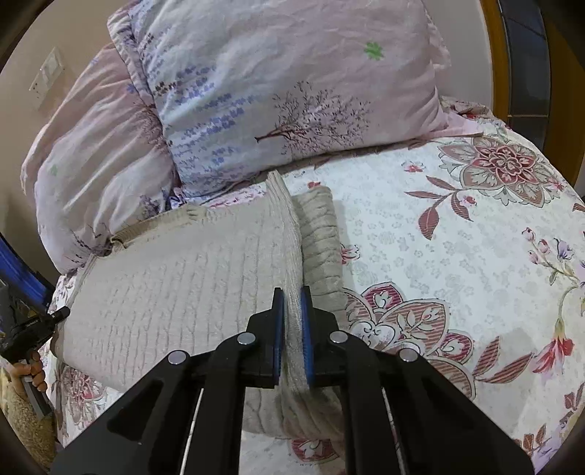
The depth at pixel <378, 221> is 186 millimeters.
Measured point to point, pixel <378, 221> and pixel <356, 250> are 36 millimeters apart.
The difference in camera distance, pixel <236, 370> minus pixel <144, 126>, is -189 millimeters.
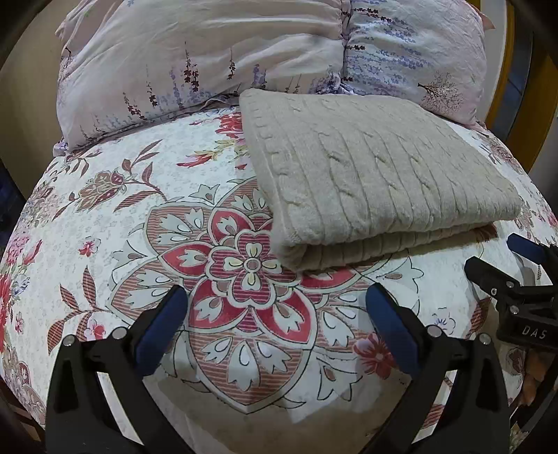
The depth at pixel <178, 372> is 84 millimeters.
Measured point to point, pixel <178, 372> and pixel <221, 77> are 311 millimeters apart.
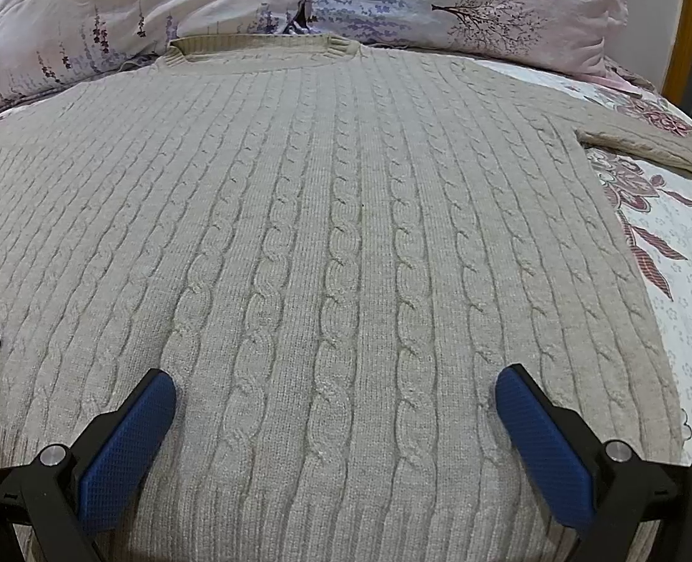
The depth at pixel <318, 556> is 79 millimeters.
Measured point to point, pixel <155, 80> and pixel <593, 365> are 416 millimeters apart.
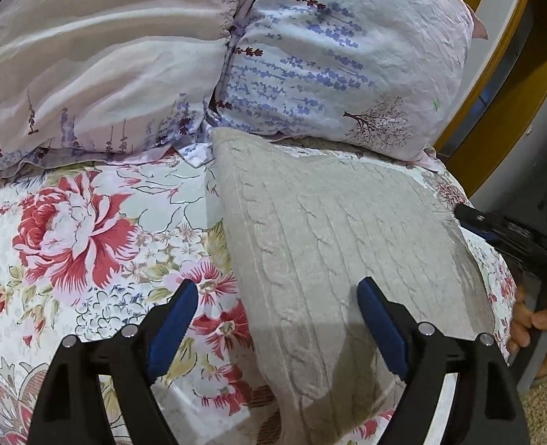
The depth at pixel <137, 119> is 159 millimeters.
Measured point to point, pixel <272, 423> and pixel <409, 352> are 94 millimeters apart.
